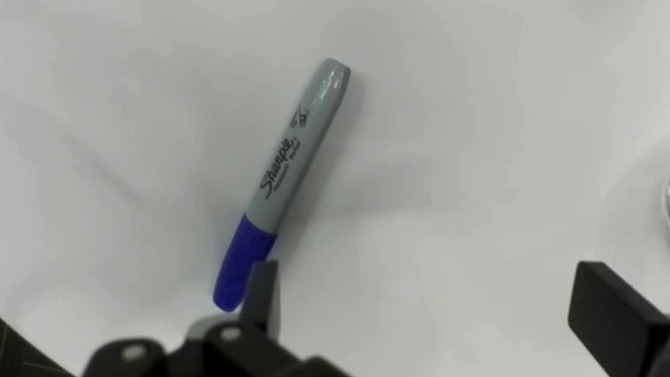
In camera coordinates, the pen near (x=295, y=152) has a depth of 26.5 centimetres.
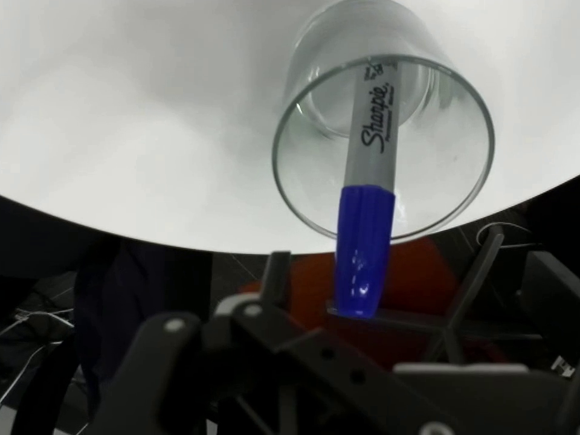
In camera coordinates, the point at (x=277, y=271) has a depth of 13.9 centimetres.
